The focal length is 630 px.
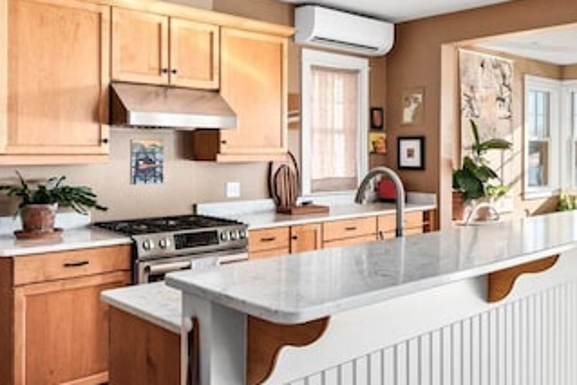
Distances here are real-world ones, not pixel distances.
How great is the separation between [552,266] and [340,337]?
1199 millimetres

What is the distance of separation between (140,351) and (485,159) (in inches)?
201

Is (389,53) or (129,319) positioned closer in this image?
(129,319)

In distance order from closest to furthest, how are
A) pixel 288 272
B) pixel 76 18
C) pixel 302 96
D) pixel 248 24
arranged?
pixel 288 272, pixel 76 18, pixel 248 24, pixel 302 96

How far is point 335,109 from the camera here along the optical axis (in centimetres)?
551

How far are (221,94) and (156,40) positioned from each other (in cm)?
56

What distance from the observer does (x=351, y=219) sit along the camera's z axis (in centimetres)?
471

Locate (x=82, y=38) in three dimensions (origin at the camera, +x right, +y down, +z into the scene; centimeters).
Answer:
(-114, -87, 365)

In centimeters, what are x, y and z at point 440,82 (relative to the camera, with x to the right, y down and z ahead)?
(133, -97, 538)

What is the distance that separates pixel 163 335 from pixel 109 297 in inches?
13.0

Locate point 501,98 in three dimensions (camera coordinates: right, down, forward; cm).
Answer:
(230, -101, 655)

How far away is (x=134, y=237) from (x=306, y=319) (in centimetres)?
230

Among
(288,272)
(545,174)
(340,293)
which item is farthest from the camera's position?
(545,174)

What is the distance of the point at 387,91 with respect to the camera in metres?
5.87

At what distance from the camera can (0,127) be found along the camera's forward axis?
3.41 meters

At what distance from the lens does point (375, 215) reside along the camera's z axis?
4.88 metres

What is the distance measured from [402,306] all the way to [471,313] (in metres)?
0.39

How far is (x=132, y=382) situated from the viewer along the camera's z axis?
76.1 inches

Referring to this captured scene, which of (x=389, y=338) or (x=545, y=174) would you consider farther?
(x=545, y=174)

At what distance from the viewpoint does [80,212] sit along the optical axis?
3.89 metres

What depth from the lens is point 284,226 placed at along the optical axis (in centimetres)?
429

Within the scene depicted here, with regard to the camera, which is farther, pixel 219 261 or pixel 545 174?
pixel 545 174

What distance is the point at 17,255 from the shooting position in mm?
3160
